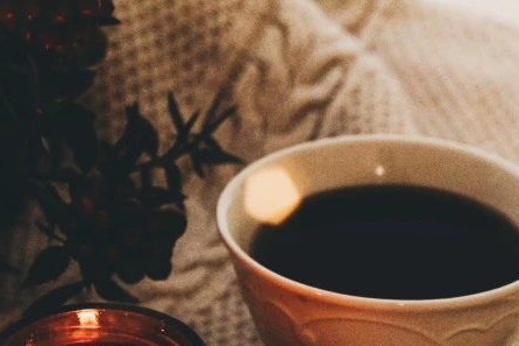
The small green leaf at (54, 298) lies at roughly four hundred twenty-one millimetres from the camera.
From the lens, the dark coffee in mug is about four hundred forty-eight millimetres away.
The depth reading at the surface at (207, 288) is five hundred seven millimetres.
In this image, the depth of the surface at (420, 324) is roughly three hundred ninety-six millimetres.
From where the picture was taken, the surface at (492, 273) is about four hundred twenty-five millimetres away.
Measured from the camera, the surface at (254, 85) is five hundred thirty-three millimetres away.
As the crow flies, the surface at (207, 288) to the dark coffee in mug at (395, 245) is eighty-five millimetres.
